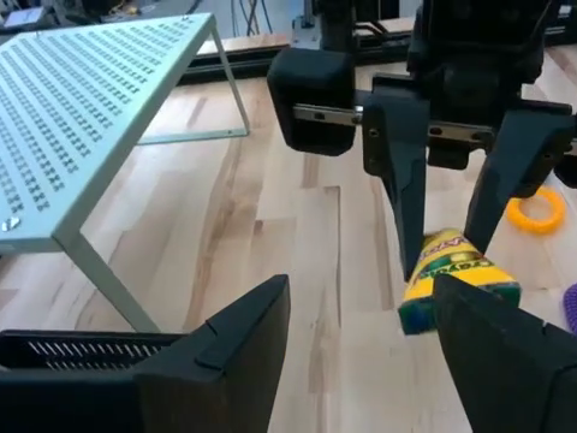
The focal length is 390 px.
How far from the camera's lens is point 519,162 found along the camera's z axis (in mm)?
153

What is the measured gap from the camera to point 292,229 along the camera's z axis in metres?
0.39

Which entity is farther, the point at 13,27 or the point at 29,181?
the point at 13,27

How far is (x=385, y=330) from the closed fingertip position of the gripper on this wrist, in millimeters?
205

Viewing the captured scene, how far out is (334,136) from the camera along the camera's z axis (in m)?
0.22

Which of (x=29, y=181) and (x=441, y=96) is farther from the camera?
(x=29, y=181)

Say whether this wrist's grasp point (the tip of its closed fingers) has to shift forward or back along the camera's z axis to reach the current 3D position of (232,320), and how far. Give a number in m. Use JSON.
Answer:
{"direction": "back", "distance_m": 0.031}

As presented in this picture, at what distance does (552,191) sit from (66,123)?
40.9 centimetres

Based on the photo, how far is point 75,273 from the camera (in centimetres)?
40.4

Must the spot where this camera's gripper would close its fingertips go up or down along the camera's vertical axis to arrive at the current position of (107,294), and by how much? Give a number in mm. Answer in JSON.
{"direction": "down", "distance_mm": 27}

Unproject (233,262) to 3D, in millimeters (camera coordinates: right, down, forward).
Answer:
(-50, 44, 373)

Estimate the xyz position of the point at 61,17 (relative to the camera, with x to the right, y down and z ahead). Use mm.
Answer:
(-1995, -1764, 3659)

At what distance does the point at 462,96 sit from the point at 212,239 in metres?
0.29

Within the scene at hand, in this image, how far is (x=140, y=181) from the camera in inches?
19.57

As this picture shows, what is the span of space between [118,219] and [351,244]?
0.26 m

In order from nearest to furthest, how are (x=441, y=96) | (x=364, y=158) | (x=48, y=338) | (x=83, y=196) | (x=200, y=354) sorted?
(x=200, y=354) < (x=441, y=96) < (x=364, y=158) < (x=83, y=196) < (x=48, y=338)

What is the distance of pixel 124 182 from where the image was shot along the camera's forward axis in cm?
50.1

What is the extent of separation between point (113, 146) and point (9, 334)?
15.8 cm

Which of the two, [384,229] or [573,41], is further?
[573,41]

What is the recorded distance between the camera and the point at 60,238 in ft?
0.69

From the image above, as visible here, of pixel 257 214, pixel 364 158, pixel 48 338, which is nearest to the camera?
pixel 364 158

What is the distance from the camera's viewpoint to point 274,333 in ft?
0.28

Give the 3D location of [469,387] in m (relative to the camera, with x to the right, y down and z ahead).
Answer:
(0.040, 0.038, 0.081)

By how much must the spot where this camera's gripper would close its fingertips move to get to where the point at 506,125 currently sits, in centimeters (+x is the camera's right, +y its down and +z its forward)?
(7.0, -5.8, 4.7)

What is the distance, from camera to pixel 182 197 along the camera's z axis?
0.46 metres

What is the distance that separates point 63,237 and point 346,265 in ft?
0.71

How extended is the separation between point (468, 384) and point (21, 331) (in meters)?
0.32
